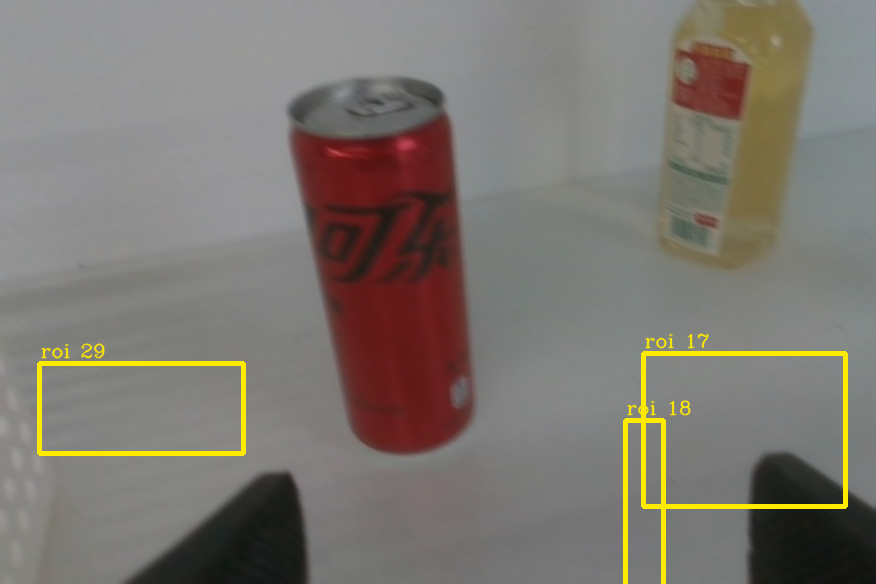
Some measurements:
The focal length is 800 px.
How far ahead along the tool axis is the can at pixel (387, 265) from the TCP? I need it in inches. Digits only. 6.5
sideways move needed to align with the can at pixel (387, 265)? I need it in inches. left 1.7
